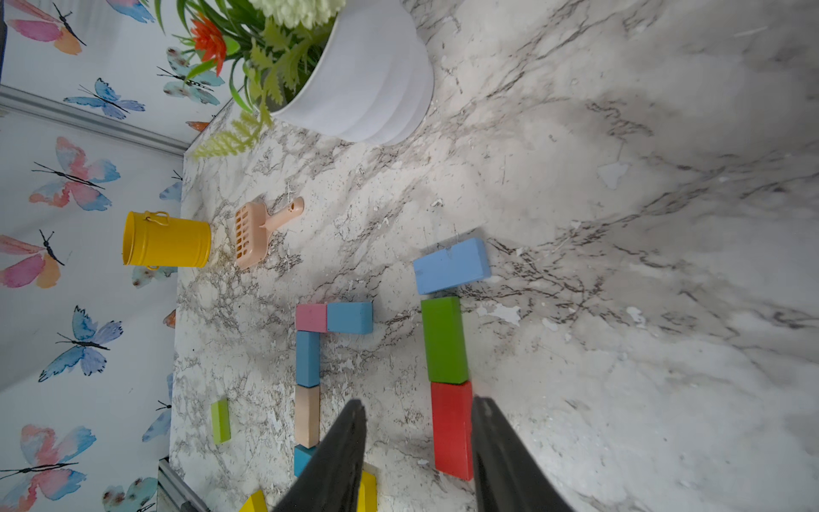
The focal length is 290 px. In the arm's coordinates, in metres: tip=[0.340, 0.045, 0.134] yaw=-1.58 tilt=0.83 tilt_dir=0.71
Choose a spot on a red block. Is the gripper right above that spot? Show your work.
Red block: at (450, 395)
Where the gripper would land: (523, 353)
Gap right in the image ≈ -0.052 m
Gap up in the image ≈ -0.032 m
Image right, in the arm's axes = (cos(yaw), sin(yaw)) = (cos(-1.58), sin(-1.58)) = (-0.009, -1.000)
Image up, in the arm's axes = (-sin(yaw), cos(yaw)) = (1.000, -0.009)
Move = gap right × image right + gap up × image up = -0.052 × (-0.009, -1.000) + (-0.032) × (1.000, -0.009) = (-0.032, 0.052) m
Goal = tip + move = (0.340, 0.045) + (-0.032, 0.052) = (0.308, 0.097) m
Length of the move = √((-0.032)² + 0.052²) = 0.061 m
Lined up (within 0.02 m)? 0.061 ≥ 0.02, so no
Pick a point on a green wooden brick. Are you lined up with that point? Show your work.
Green wooden brick: at (448, 368)
Where the gripper would land: (523, 353)
Gap right in the image ≈ -0.053 m
Gap up in the image ≈ -0.014 m
Image right, in the arm's axes = (cos(yaw), sin(yaw)) = (cos(-1.58), sin(-1.58)) = (-0.009, -1.000)
Image up, in the arm's axes = (-sin(yaw), cos(yaw)) = (1.000, -0.009)
Move = gap right × image right + gap up × image up = -0.053 × (-0.009, -1.000) + (-0.014) × (1.000, -0.009) = (-0.014, 0.053) m
Goal = tip + move = (0.340, 0.045) + (-0.014, 0.053) = (0.326, 0.098) m
Length of the move = √((-0.014)² + 0.053²) = 0.055 m
Lined up (within 0.02 m)? 0.055 ≥ 0.02, so no
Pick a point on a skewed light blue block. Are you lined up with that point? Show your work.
Skewed light blue block: at (308, 349)
Where the gripper would land: (523, 353)
Gap right in the image ≈ -0.238 m
Gap up in the image ≈ -0.022 m
Image right, in the arm's axes = (cos(yaw), sin(yaw)) = (cos(-1.58), sin(-1.58)) = (-0.009, -1.000)
Image up, in the arm's axes = (-sin(yaw), cos(yaw)) = (1.000, -0.009)
Move = gap right × image right + gap up × image up = -0.238 × (-0.009, -1.000) + (-0.022) × (1.000, -0.009) = (-0.020, 0.238) m
Goal = tip + move = (0.340, 0.045) + (-0.020, 0.238) = (0.320, 0.283) m
Length of the move = √((-0.020)² + 0.238²) = 0.239 m
Lined up (within 0.02 m)? 0.239 ≥ 0.02, so no
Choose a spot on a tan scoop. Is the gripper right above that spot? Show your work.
Tan scoop: at (257, 225)
Where the gripper would land: (523, 353)
Gap right in the image ≈ -0.375 m
Gap up in the image ≈ 0.131 m
Image right, in the arm's axes = (cos(yaw), sin(yaw)) = (cos(-1.58), sin(-1.58)) = (-0.009, -1.000)
Image up, in the arm's axes = (-sin(yaw), cos(yaw)) = (1.000, -0.009)
Move = gap right × image right + gap up × image up = -0.375 × (-0.009, -1.000) + 0.131 × (1.000, -0.009) = (0.134, 0.374) m
Goal = tip + move = (0.340, 0.045) + (0.134, 0.374) = (0.474, 0.419) m
Length of the move = √(0.134² + 0.374²) = 0.397 m
Lined up (within 0.02 m)? 0.397 ≥ 0.02, so no
